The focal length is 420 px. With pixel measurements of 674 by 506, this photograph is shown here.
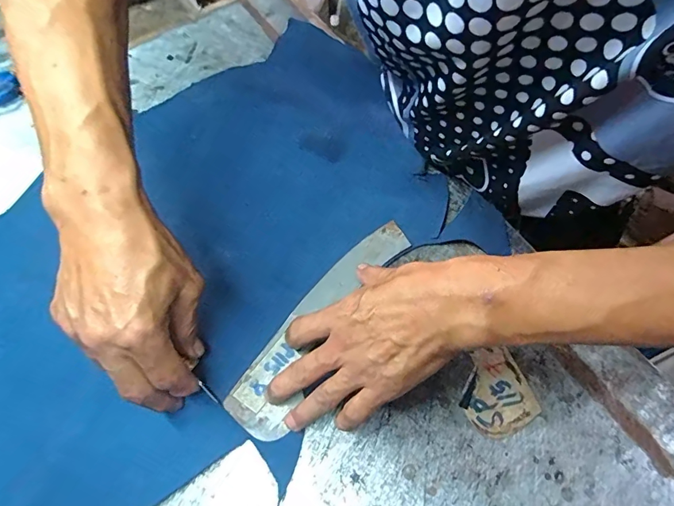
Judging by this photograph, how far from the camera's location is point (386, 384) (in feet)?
0.90

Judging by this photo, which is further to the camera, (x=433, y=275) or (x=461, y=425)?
(x=461, y=425)

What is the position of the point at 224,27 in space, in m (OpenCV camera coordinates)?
(-0.132, -0.269, 0.518)

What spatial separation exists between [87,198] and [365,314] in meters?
0.18

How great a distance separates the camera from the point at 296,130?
0.45 meters

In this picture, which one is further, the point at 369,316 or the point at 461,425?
the point at 461,425

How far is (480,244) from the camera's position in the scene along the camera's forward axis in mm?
390

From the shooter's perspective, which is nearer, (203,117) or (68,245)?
(68,245)

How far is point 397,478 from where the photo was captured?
30.8cm

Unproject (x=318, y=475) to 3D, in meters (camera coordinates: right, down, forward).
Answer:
(-0.013, 0.163, 0.311)

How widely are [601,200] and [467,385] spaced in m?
0.18

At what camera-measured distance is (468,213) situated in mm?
391

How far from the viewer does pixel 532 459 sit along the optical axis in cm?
30.6

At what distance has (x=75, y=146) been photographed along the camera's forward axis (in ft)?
0.87

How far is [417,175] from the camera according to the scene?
1.367ft

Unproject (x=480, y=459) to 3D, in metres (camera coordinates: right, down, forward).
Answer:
(0.109, 0.156, 0.310)

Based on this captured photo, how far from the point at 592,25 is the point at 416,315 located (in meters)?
0.18

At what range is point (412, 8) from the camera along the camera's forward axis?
9.28 inches

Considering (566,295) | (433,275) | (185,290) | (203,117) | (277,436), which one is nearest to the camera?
(566,295)

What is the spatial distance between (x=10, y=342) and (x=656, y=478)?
0.51 m

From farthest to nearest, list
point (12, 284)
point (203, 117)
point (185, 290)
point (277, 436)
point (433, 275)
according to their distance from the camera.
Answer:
point (203, 117) → point (12, 284) → point (277, 436) → point (185, 290) → point (433, 275)

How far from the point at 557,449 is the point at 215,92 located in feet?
1.55

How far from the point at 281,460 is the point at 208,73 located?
41.0cm
